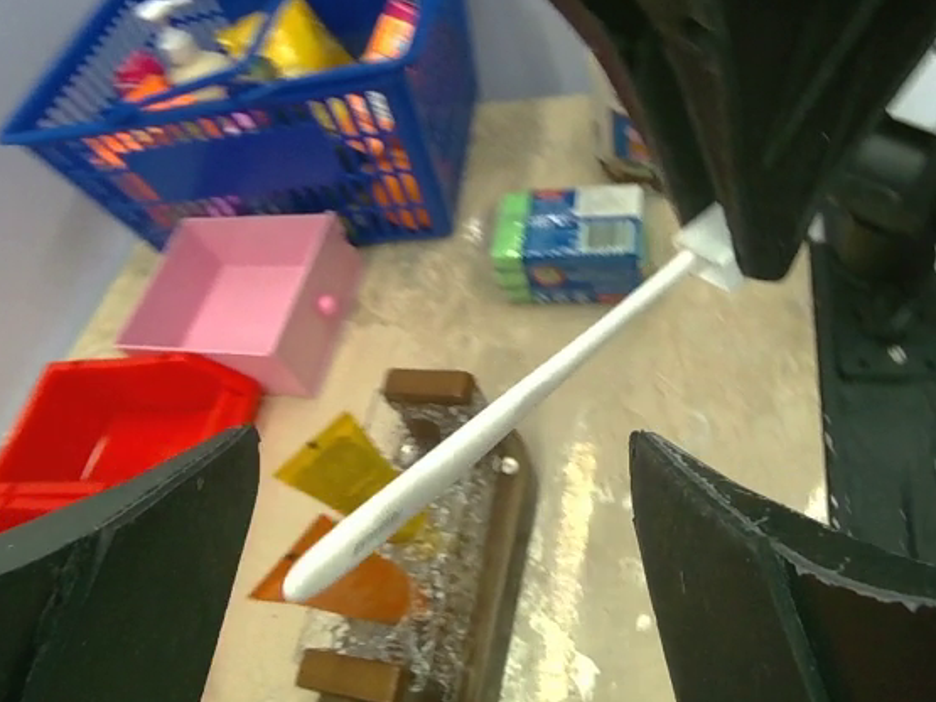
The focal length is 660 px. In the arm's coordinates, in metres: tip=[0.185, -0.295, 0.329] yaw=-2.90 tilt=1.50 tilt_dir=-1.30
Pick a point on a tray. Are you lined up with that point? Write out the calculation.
Tray: pixel (500, 577)
Where the gripper would land if lowered vertically: (611, 689)
Error right in the picture ~ -0.058 m
Error up in the picture ~ 0.061 m
Picture right, in the arm's axes = (cos(yaw), sin(yaw)) = (cos(-2.90), sin(-2.90)) = (-0.971, -0.239)
Picture up, in the arm's axes = (-sin(yaw), cos(yaw)) = (0.239, -0.971)
Move = error right * picture right + error up * picture up = -0.058 * (-0.971, -0.239) + 0.061 * (0.239, -0.971) = (0.071, -0.045) m
Goal = tip + move = (0.185, -0.295) + (0.071, -0.045) = (0.256, -0.340) m
Distance to move = sqrt(0.071**2 + (-0.045)**2) = 0.084 m
Lined up (within 0.02 m)? 0.084 >= 0.02, so no
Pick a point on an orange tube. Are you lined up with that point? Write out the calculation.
Orange tube: pixel (358, 593)
Where the gripper would land if lowered vertically: (611, 689)
Error right in the picture ~ -0.104 m
Error up in the picture ~ 0.027 m
Picture right, in the arm's axes = (cos(yaw), sin(yaw)) = (cos(-2.90), sin(-2.90)) = (-0.971, -0.239)
Picture up, in the arm's axes = (-sin(yaw), cos(yaw)) = (0.239, -0.971)
Move = error right * picture right + error up * picture up = -0.104 * (-0.971, -0.239) + 0.027 * (0.239, -0.971) = (0.107, -0.001) m
Goal = tip + move = (0.185, -0.295) + (0.107, -0.001) = (0.292, -0.296) m
Distance to move = sqrt(0.107**2 + (-0.001)**2) = 0.107 m
Lined up (within 0.02 m)? 0.107 >= 0.02, so no
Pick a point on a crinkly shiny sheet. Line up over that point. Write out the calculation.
Crinkly shiny sheet: pixel (435, 520)
Where the gripper would land if lowered vertically: (611, 689)
Error right in the picture ~ -0.079 m
Error up in the picture ~ 0.076 m
Picture right, in the arm's axes = (cos(yaw), sin(yaw)) = (cos(-2.90), sin(-2.90)) = (-0.971, -0.239)
Picture up, in the arm's axes = (-sin(yaw), cos(yaw)) = (0.239, -0.971)
Move = error right * picture right + error up * picture up = -0.079 * (-0.971, -0.239) + 0.076 * (0.239, -0.971) = (0.095, -0.055) m
Goal = tip + move = (0.185, -0.295) + (0.095, -0.055) = (0.280, -0.350) m
Distance to move = sqrt(0.095**2 + (-0.055)**2) = 0.110 m
Lined up to begin with (within 0.02 m)? 0.110 >= 0.02, so no
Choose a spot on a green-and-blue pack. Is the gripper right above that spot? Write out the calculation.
Green-and-blue pack: pixel (577, 240)
Where the gripper would land if lowered vertically: (611, 689)
Error right in the picture ~ 0.020 m (measured parallel to the ground, though from here the point appears left of the landing spot)
Error up in the picture ~ 0.296 m
Picture right, in the arm's axes = (cos(yaw), sin(yaw)) = (cos(-2.90), sin(-2.90)) = (-0.971, -0.239)
Picture up, in the arm's axes = (-sin(yaw), cos(yaw)) = (0.239, -0.971)
Move = error right * picture right + error up * picture up = 0.020 * (-0.971, -0.239) + 0.296 * (0.239, -0.971) = (0.051, -0.292) m
Goal = tip + move = (0.185, -0.295) + (0.051, -0.292) = (0.236, -0.587) m
Distance to move = sqrt(0.051**2 + (-0.292)**2) = 0.296 m
Lined up (within 0.02 m)? 0.296 >= 0.02, so no
